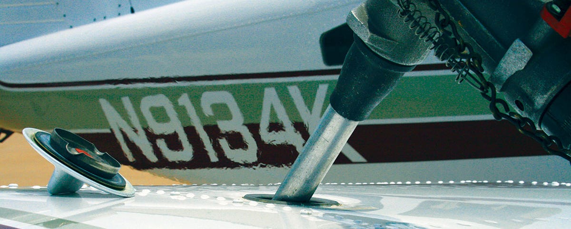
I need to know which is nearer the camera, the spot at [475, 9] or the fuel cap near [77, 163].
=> the spot at [475, 9]
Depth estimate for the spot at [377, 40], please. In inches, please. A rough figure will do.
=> approx. 19in
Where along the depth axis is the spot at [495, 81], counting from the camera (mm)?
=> approx. 416mm
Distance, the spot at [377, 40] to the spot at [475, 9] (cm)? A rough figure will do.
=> approx. 8cm
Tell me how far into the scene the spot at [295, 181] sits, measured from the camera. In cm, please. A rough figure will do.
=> approx. 57cm
